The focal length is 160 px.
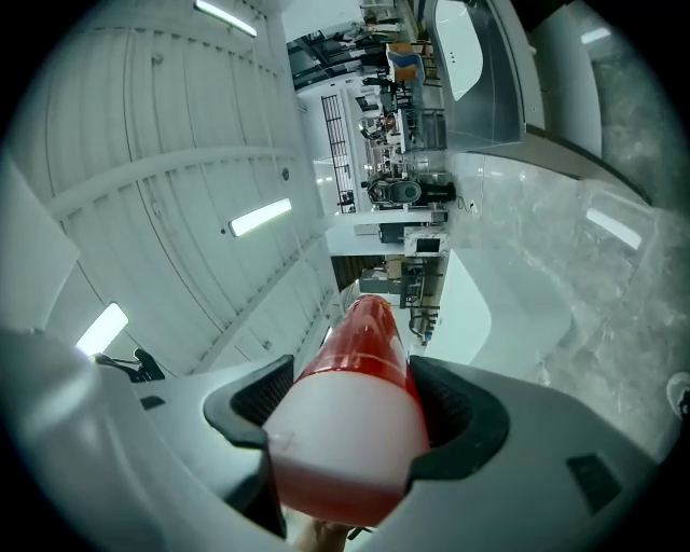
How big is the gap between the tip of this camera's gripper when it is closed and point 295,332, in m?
3.394

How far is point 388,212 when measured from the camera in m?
3.057

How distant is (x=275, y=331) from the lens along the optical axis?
101.05 inches

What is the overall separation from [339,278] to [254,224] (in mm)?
3384

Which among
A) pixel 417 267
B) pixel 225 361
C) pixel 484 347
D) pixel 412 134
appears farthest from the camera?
pixel 417 267

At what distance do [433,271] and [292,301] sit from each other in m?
3.158

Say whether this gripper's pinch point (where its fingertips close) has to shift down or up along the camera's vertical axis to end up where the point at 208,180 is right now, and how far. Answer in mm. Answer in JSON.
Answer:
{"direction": "up", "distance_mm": 1147}

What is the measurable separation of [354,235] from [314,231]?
4.981ft

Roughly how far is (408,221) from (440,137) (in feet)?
5.414

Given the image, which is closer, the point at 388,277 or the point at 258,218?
the point at 258,218

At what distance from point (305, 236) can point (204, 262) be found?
225.0 cm

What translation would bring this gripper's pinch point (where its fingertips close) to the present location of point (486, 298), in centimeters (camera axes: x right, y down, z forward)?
(67.6, 4.2, 54.1)

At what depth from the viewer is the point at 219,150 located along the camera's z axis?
1237 millimetres

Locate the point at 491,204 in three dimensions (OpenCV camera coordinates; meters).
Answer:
(1.413, -0.734, 1.224)

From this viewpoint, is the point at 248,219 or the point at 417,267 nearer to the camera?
the point at 248,219

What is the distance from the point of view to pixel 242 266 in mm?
1933

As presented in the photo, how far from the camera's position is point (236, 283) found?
1.851 metres

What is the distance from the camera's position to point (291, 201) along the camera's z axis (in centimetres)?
289.9

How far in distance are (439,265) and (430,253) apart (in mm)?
599

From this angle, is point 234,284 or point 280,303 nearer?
point 234,284

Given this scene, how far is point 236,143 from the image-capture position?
1562mm

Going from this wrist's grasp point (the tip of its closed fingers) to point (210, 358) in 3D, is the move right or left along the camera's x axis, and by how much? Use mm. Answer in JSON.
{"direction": "left", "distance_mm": 1488}

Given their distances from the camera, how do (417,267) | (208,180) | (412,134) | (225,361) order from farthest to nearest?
(417,267) → (412,134) → (225,361) → (208,180)

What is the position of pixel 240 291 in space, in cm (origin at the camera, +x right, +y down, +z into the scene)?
(-140.2, 17.2, 191.5)

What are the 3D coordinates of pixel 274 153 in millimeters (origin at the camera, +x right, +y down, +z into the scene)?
(-1168, -1983, 2091)

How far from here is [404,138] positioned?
6.748 ft

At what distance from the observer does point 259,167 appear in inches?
79.80
